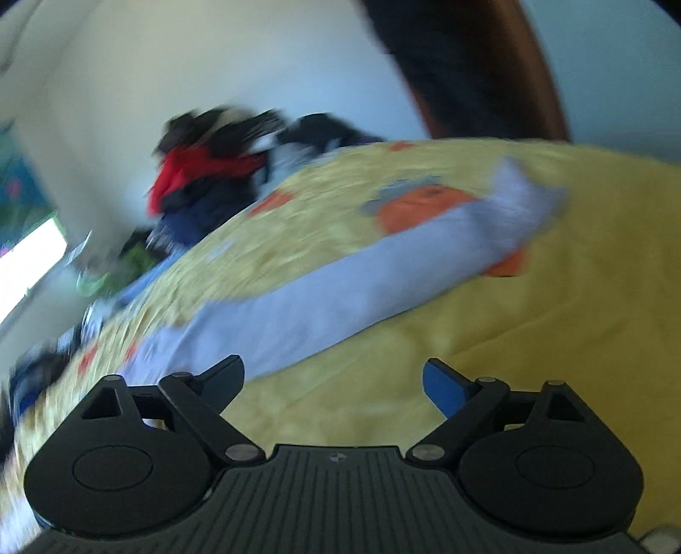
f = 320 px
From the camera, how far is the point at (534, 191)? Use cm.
19 cm.
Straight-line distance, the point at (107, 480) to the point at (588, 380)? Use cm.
15 cm.
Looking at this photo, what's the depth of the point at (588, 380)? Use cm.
9 cm.
